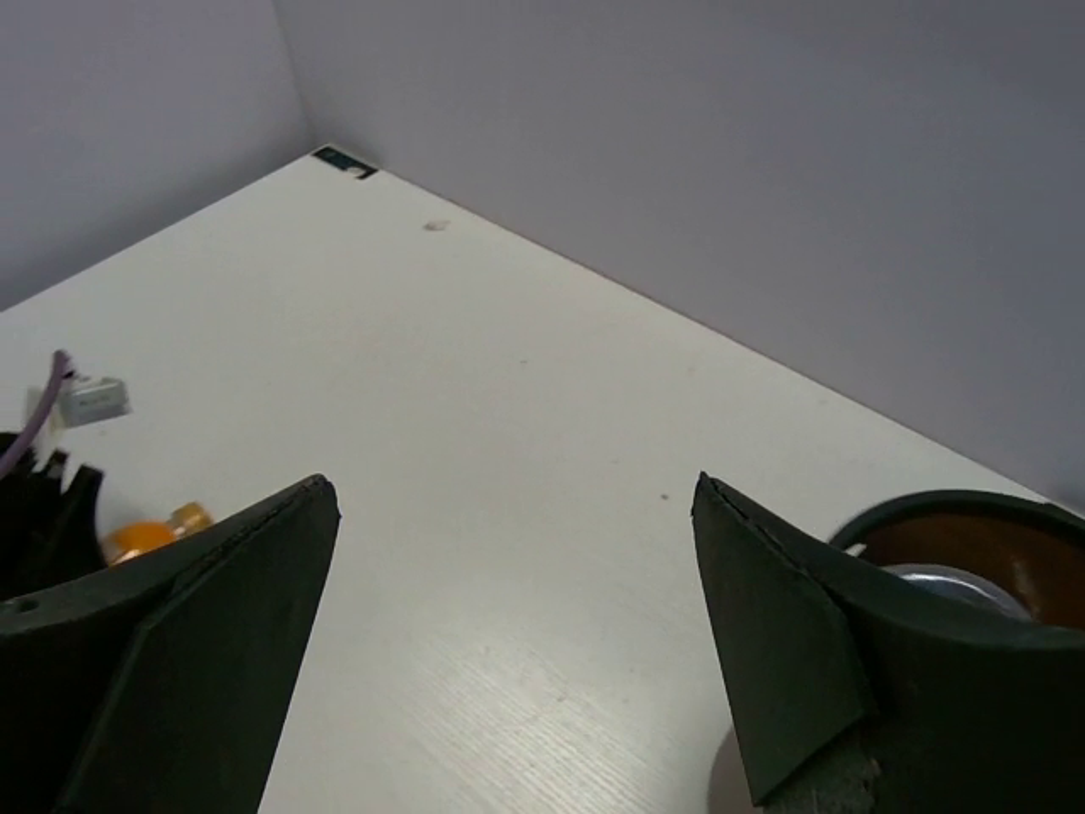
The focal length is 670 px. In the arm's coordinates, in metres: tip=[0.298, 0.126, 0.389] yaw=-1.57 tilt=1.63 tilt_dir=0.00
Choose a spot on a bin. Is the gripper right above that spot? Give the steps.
Bin: at (950, 509)
Going straight down, the gripper lands: below the image
Error right in the image: about 0.203 m
Error up in the image: about 0.091 m
Image right, in the arm's axes = (cos(yaw), sin(yaw)) = (cos(-1.57), sin(-1.57)) = (0.001, -1.000)
Image up, in the arm's axes = (-sin(yaw), cos(yaw)) = (1.000, 0.001)
Move = error right * image right + error up * image up = 0.203 * (0.001, -1.000) + 0.091 * (1.000, 0.001) = (0.091, -0.203) m
New position = tip + move = (0.298, 0.126) + (0.091, -0.203) = (0.389, -0.077) m
Distance to move = sqrt(0.091^2 + (-0.203)^2) = 0.222 m
Lined up (within 0.02 m)? 0.222 >= 0.02, so no
